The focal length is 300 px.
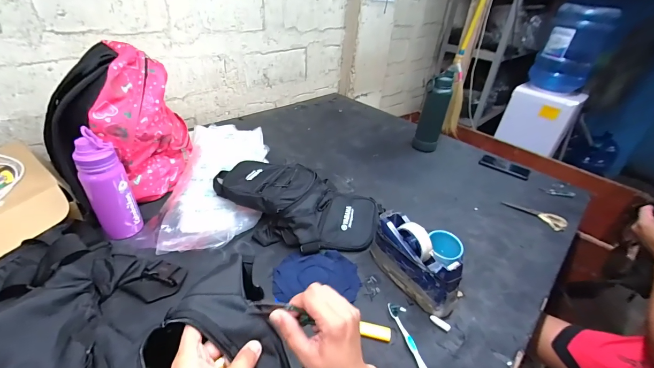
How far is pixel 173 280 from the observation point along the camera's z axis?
0.591 meters

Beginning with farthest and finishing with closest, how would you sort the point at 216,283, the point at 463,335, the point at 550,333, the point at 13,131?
the point at 13,131 > the point at 550,333 > the point at 463,335 > the point at 216,283

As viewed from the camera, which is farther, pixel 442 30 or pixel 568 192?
pixel 442 30

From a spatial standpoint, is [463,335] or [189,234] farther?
[189,234]

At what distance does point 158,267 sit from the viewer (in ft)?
1.991

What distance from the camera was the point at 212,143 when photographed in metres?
0.904

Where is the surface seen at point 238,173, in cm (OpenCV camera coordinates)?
(-23.2, -2.7, 78.9)

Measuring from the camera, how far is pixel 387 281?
0.650m

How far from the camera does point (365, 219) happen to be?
743 millimetres

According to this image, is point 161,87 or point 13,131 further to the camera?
point 13,131

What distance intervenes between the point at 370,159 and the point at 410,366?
27.25 inches

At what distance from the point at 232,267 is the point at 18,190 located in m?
0.618

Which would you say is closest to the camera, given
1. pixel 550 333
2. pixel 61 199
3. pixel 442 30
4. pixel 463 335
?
pixel 463 335

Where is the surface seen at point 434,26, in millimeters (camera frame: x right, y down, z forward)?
(767, -1122, 2142)

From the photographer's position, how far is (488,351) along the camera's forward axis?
544mm

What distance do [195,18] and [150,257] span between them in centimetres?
83.9

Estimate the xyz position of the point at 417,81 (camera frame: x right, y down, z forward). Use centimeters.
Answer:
(68.1, -77.3, 226.0)

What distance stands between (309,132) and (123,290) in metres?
0.819

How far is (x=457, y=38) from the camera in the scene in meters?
1.957

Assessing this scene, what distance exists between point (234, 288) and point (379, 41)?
163.2 centimetres

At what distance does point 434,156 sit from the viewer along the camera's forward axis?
1.133m

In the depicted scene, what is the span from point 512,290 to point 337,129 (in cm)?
82.7

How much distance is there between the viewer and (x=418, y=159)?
109.8 cm
